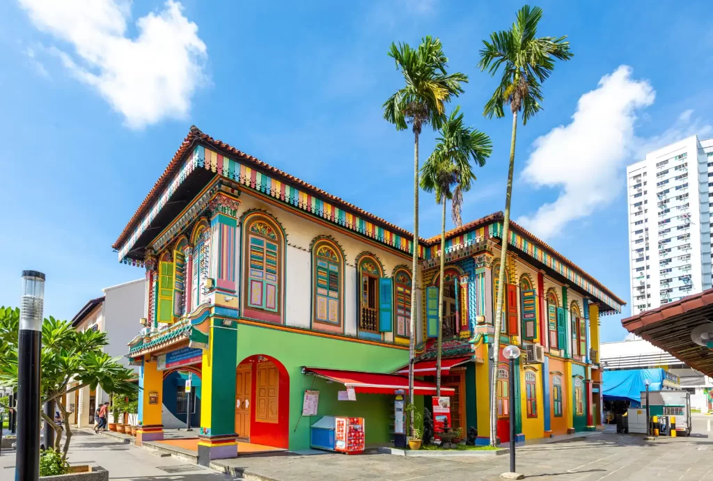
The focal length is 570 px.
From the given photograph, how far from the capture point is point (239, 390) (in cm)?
1884

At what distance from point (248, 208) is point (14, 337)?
6.61 metres

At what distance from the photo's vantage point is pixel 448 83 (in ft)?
52.7

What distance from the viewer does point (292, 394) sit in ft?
50.8

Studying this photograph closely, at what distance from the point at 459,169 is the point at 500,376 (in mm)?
7064

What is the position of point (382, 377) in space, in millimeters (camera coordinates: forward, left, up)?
(17188, -789, -4144)

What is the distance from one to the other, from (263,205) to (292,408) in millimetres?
5607

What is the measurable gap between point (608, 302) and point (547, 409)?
885cm

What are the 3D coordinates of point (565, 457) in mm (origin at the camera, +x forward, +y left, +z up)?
(15188, -5567, -5799)

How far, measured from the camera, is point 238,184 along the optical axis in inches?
577

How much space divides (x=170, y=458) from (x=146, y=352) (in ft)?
11.9

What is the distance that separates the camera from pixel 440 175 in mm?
18016

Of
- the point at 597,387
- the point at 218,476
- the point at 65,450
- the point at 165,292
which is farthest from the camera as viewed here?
the point at 597,387

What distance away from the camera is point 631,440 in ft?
67.1

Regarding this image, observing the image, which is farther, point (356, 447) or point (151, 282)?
point (151, 282)

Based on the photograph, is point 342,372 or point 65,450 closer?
point 65,450

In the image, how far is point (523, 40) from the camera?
53.7ft

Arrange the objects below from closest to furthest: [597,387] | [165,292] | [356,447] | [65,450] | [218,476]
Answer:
[65,450] < [218,476] < [356,447] < [165,292] < [597,387]

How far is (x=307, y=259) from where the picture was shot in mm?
16734

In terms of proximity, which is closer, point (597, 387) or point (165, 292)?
point (165, 292)

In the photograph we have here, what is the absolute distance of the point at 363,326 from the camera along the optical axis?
18.4m

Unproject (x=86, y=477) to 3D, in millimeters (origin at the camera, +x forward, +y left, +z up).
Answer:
(8867, 4205, -3690)

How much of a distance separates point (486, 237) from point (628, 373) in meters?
18.6
